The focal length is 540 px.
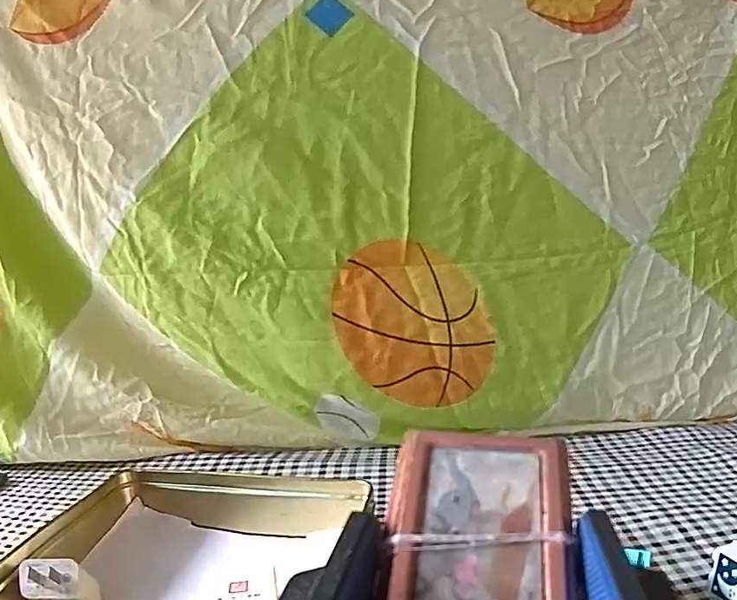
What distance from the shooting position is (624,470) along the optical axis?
1.411 ft

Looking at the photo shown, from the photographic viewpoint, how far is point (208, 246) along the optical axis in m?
0.481

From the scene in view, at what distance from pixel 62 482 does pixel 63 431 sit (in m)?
0.056

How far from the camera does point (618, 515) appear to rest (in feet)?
1.145

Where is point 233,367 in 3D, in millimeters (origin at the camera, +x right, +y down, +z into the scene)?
(-133, 62, 508)

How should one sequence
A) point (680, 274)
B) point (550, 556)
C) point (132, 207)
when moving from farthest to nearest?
point (680, 274) > point (132, 207) > point (550, 556)

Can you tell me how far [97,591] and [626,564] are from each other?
27.9 centimetres

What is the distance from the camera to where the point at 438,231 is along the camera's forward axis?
49.3 cm

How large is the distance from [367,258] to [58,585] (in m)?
0.368

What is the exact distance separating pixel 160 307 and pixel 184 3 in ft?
1.012

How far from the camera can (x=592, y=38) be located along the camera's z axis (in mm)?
494

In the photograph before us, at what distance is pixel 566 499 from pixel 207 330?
17.25 inches

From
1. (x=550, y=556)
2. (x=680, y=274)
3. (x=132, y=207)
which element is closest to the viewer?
(x=550, y=556)

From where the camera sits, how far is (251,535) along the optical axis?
34.6 cm

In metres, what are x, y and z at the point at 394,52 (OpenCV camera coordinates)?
(0.015, -0.242, 0.482)

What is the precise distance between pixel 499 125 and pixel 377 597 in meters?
0.475

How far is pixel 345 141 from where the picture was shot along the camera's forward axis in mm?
483

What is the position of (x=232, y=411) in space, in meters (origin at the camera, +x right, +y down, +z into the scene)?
(-0.141, 0.108, 0.524)

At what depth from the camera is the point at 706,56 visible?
50.1 cm

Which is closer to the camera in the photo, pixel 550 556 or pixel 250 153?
pixel 550 556

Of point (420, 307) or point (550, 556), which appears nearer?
point (550, 556)

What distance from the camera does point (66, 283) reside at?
49.4cm
